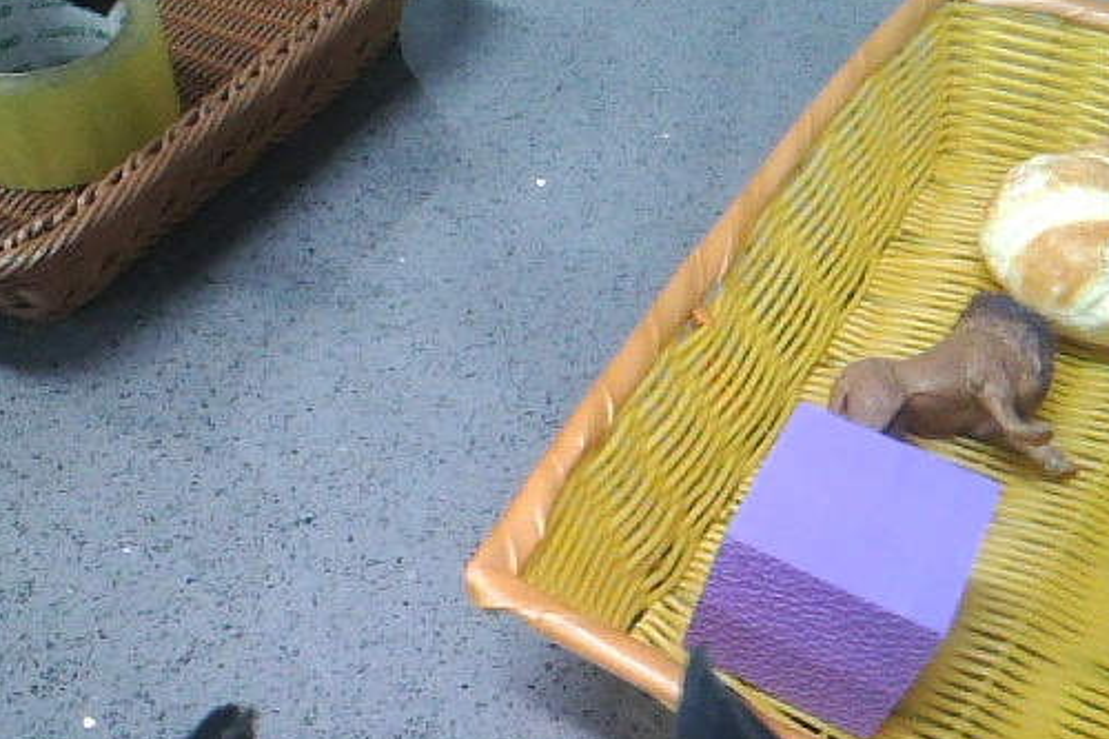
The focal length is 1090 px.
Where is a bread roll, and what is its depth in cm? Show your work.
Position in the image: (1079, 238)
Endpoints: (1072, 152), (1072, 338)
Size in pixels = 338 - 152 = 186 px
Physical size: about 7.1 cm
Depth = focal length * physical size / size in pixels = 1090 * 7.1 / 186 = 41.6 cm
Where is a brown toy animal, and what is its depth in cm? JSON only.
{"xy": [959, 380], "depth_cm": 38.4}
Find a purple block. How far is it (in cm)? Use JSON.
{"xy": [848, 562], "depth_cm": 28.9}
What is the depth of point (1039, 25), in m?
0.47
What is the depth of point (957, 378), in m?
0.39
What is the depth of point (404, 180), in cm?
52.6
